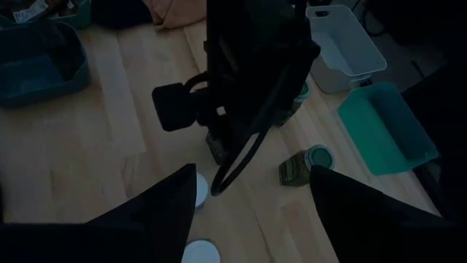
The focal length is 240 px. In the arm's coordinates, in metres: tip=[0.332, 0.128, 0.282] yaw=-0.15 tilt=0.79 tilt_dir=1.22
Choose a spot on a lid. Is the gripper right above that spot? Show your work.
Lid: pixel (318, 155)
Spot straight below the gripper: (204, 216)
Gap right in the picture ~ 0.156 m
Gap up in the picture ~ 0.082 m
Picture right, in the arm's axes = (cos(yaw), sin(yaw)) = (cos(-0.15), sin(-0.15)) = (0.989, -0.149)
Picture up, in the arm's axes = (-sin(yaw), cos(yaw)) = (0.149, 0.989)
Move = gap right * picture right + gap up * picture up = 0.156 * (0.989, -0.149) + 0.082 * (0.149, 0.989) = (0.167, 0.058) m
New position = tip + move = (0.332, 0.128) + (0.167, 0.058) = (0.499, 0.186) m
Distance to move = sqrt(0.167**2 + 0.058**2) = 0.177 m
Lined up (within 0.02 m)? 0.177 >= 0.02, so no
